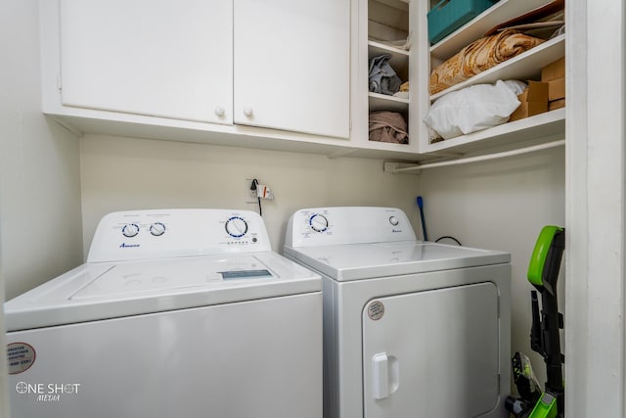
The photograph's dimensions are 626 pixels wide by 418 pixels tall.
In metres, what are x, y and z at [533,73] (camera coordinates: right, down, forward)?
(0.97, -0.59, 1.18)

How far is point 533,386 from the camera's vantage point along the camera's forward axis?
1.10m

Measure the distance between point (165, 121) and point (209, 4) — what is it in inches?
19.4

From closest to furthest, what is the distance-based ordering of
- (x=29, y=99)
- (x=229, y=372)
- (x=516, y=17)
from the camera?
(x=229, y=372)
(x=29, y=99)
(x=516, y=17)

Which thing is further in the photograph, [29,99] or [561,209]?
[561,209]

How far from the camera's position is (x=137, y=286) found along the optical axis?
0.68 m

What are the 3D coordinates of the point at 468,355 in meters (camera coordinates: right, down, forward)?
(0.58, 0.55, 1.01)

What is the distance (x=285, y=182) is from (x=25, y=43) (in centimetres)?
108

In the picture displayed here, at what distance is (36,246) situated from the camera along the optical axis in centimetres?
84

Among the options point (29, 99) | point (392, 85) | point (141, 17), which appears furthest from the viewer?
point (392, 85)

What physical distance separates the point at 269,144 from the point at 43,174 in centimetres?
86

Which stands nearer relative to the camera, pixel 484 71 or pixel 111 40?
pixel 111 40

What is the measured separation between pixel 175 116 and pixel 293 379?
993 millimetres

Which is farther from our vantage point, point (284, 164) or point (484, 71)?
point (284, 164)

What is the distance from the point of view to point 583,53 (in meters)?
0.63

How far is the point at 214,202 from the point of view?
1407mm

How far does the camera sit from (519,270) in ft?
4.49

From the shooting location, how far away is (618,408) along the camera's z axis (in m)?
0.57

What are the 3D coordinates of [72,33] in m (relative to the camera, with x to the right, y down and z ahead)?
(-0.80, -0.58, 0.89)

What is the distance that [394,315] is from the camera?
0.88 m

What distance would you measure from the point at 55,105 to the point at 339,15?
3.98 ft

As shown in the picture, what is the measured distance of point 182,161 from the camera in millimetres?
1353

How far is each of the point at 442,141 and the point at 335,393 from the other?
4.19 ft
